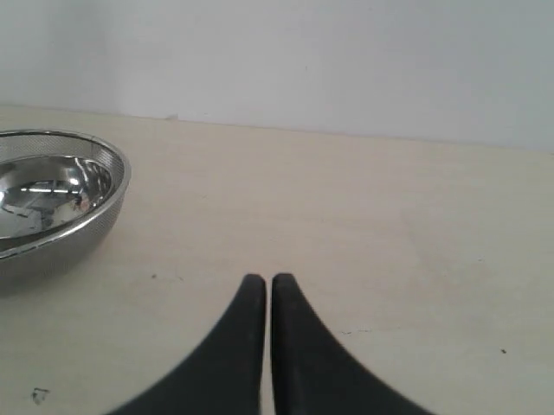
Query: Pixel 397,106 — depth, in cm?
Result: approximately 65.1 centimeters
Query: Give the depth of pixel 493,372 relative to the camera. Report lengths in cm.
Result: approximately 31.7 centimeters
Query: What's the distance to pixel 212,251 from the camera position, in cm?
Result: approximately 41.9 centimeters
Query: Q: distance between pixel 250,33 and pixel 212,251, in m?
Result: approximately 0.347 meters
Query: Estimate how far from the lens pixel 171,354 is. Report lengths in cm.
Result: approximately 31.6 centimeters
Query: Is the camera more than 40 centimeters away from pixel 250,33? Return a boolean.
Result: true
